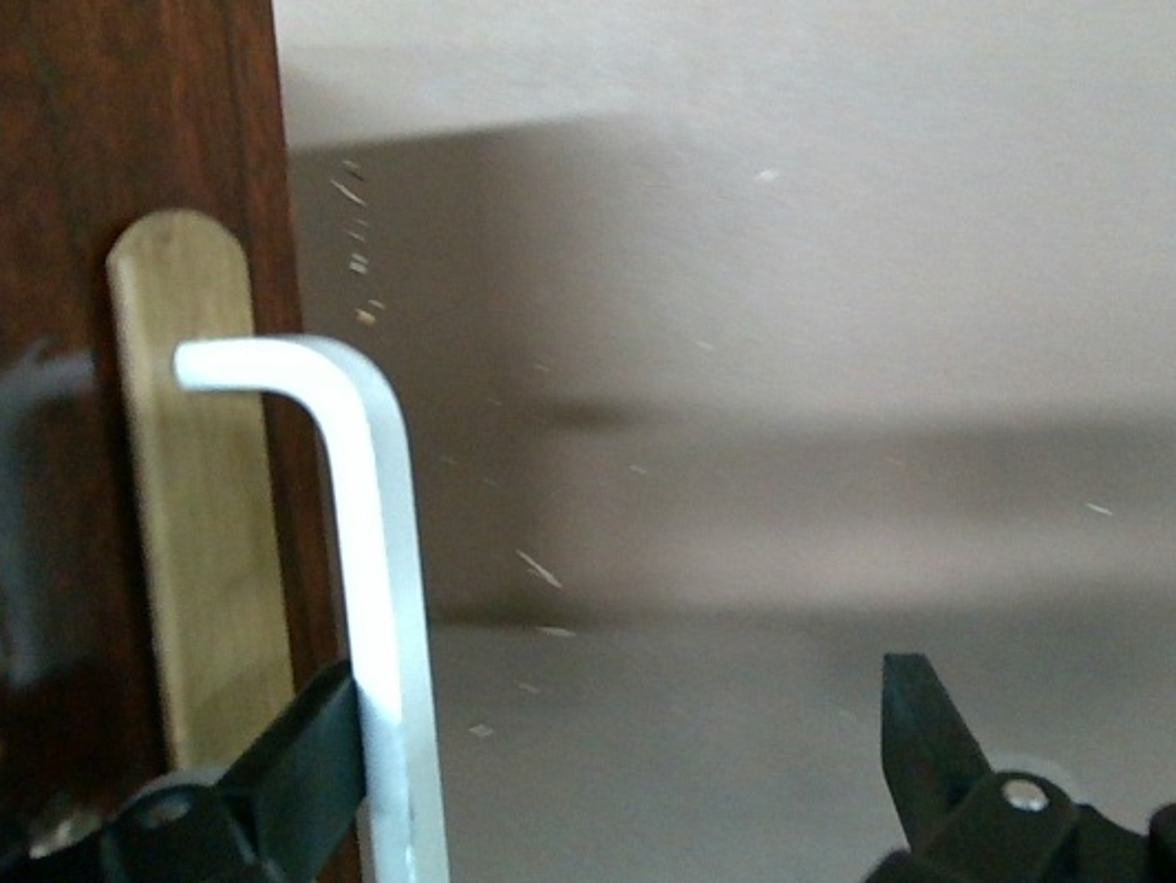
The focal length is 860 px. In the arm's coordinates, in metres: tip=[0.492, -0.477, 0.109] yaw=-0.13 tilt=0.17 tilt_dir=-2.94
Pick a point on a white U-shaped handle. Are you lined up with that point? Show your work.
White U-shaped handle: pixel (340, 387)
Spot straight below the gripper: (715, 502)
Gap right in the image ≈ -0.039 m
Gap up in the image ≈ 0.064 m
Image right, in the arm's axes = (cos(yaw), sin(yaw)) = (cos(-0.13), sin(-0.13)) = (0.992, -0.130)
Image up, in the arm's axes = (-sin(yaw), cos(yaw)) = (0.130, 0.992)
Move = gap right × image right + gap up × image up = -0.039 × (0.992, -0.130) + 0.064 × (0.130, 0.992) = (-0.030, 0.069) m
New position = tip + move = (0.492, -0.477) + (-0.030, 0.069) = (0.462, -0.408) m
Distance to move = √((-0.030)² + 0.069²) = 0.075 m
Lined up (within 0.02 m)? 0.075 ≥ 0.02, so no
